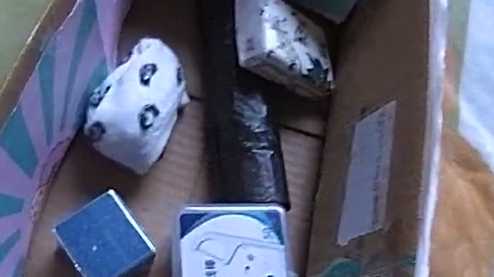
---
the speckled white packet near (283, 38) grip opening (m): 0.071
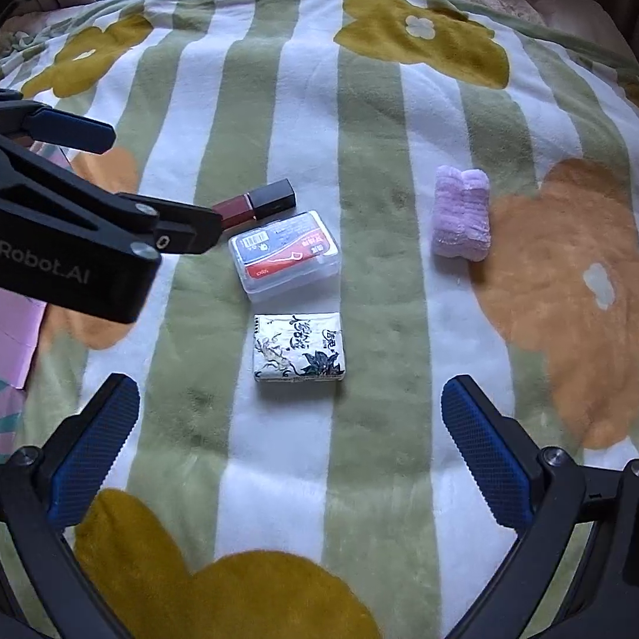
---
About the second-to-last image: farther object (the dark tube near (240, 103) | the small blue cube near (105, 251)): dark tube
